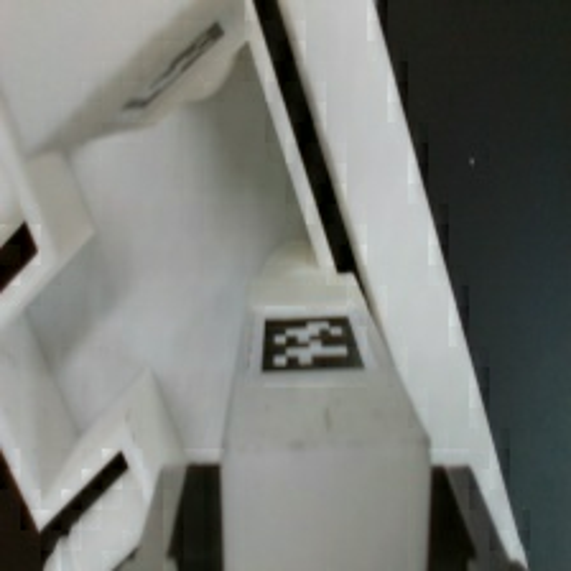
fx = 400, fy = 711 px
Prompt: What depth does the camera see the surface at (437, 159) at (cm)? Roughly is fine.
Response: Roughly 14 cm from the viewpoint.

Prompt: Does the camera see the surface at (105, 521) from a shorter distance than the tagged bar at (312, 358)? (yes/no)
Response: No

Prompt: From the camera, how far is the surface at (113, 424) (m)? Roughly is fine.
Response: It's roughly 0.13 m from the lens.

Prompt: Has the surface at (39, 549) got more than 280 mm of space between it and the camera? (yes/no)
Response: No

